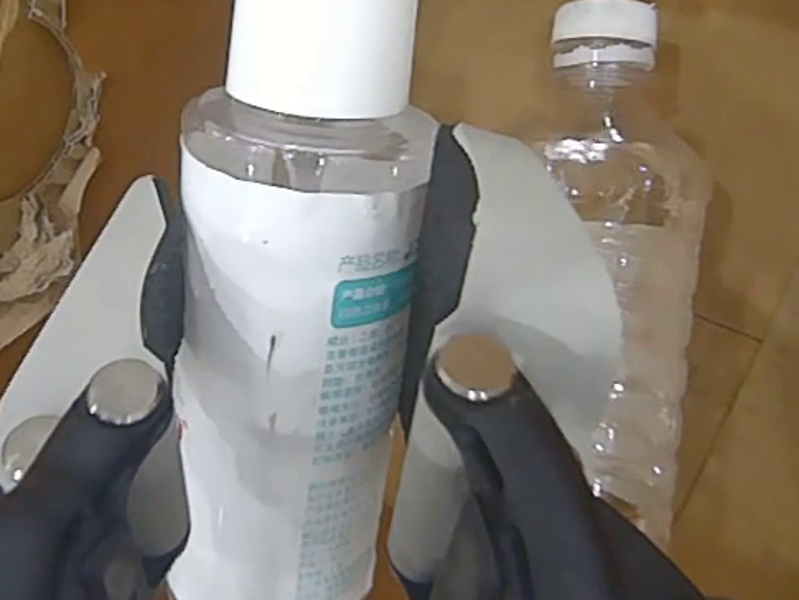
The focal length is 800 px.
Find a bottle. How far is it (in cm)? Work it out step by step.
Position in the image: (312, 154)
Edge pixels: (181, 186), (422, 212)
Size in the image = √((422 - 181)² + (212 - 186)²) = 242 px
Real size ≈ 3.6 cm
Depth = focal length · real size / size in the image = 800 · 3.6 / 242 = 11.9 cm
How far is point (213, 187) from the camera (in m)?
0.114
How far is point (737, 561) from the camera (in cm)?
24.4
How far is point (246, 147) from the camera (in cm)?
11.0
